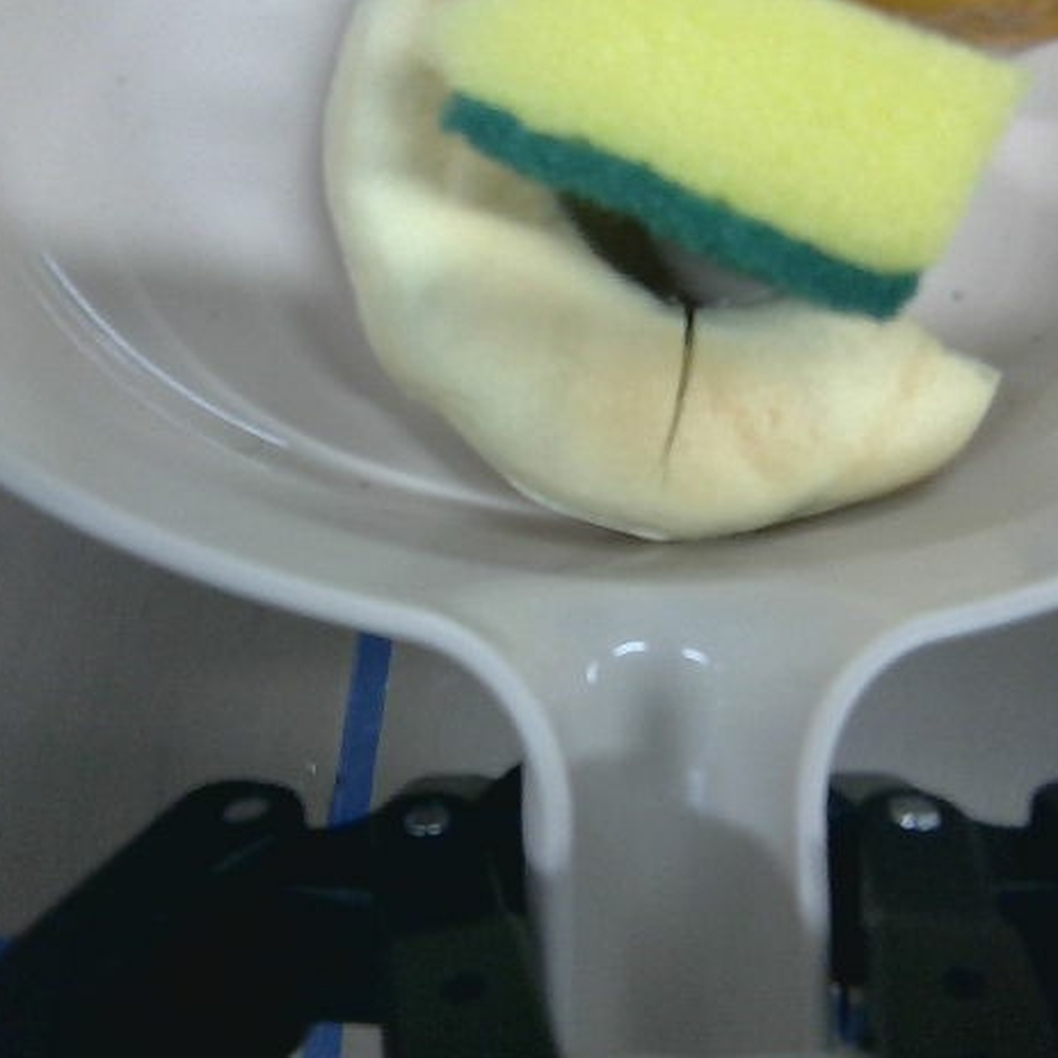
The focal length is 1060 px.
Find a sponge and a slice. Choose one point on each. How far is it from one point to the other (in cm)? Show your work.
Sponge: pixel (736, 119), depth ≈ 12.9 cm
Slice: pixel (668, 396), depth ≈ 14.8 cm
Gap in the image plane ≈ 3.2 cm
Depth gap = 14.8 - 12.9 = 1.9 cm
Straight-line distance = √(gap in the image plane² + depth gap²) = √(3.2² + 1.9²) = 3.7 cm
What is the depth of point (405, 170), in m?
0.149
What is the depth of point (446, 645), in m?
0.119
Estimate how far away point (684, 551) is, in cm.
15.0
